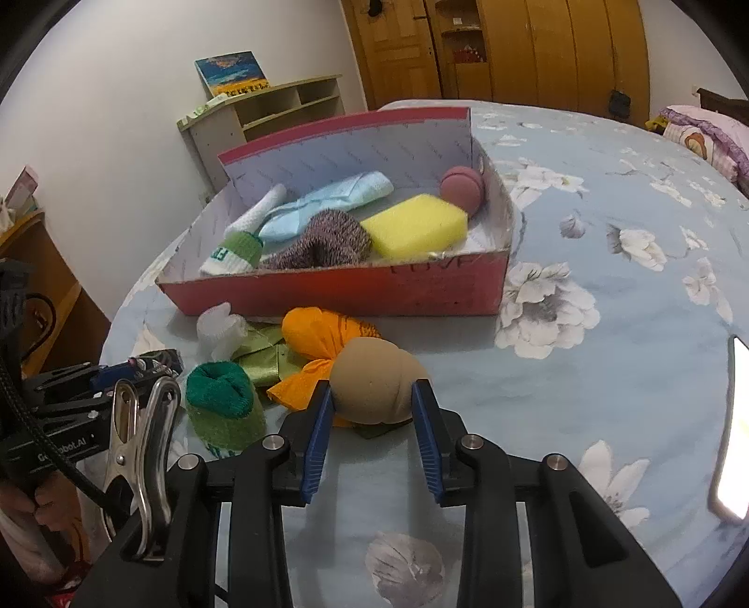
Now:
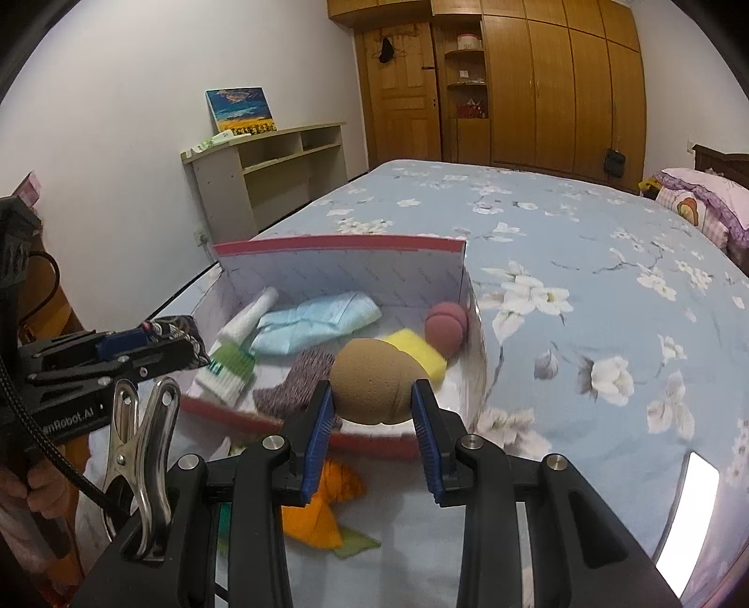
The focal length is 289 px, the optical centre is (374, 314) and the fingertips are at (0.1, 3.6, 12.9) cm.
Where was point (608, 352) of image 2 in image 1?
[633, 225]
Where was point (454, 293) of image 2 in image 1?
[466, 163]
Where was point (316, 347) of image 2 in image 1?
[327, 210]
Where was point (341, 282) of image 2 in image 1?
[349, 168]
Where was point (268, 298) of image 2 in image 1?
[275, 192]
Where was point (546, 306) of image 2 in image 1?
[561, 186]
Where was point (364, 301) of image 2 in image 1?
[375, 175]
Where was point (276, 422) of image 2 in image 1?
[283, 272]
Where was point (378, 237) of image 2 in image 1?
[384, 113]
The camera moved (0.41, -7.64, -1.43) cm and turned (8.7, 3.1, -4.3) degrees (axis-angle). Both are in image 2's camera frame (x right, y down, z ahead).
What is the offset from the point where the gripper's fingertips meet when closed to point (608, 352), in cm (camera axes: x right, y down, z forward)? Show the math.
Same point in image 1: (633, 225)
Lens distortion: too large to triangulate
Depth by eye ≈ 22.1 cm
Right of the camera ≈ 23.8 cm
Down from the camera ≈ 3.9 cm
Offset = (right, down, depth) − fingertips = (23.8, 3.9, 22.1) − (0.1, 3.6, 12.9) = (23.7, 0.3, 9.2) cm
Between the fingers? no
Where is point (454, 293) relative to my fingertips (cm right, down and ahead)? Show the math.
Same point in image 1: (466, 163)
Lens distortion: too large to triangulate
Depth by eye ≈ 28.1 cm
Right of the camera ≈ 8.0 cm
Down from the camera ≈ -2.1 cm
Offset = (right, down, depth) − fingertips = (8.0, -2.1, 28.1) − (0.1, 3.6, 12.9) = (7.9, -5.7, 15.2) cm
Between the fingers? no
